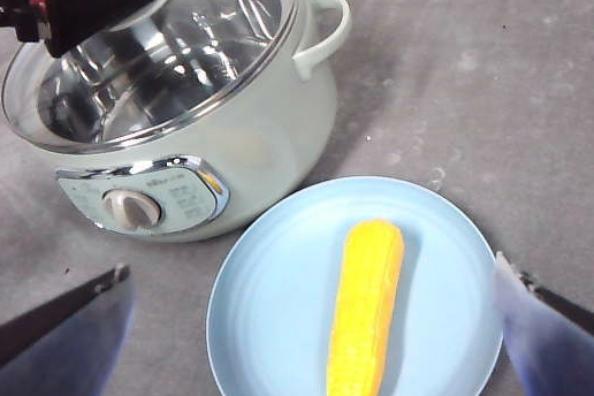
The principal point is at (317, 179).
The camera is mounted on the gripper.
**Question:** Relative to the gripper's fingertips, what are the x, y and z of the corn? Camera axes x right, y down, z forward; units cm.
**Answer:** [3.7, 1.8, 21.4]

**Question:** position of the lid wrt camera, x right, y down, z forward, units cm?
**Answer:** [-16.9, -9.5, 49.6]

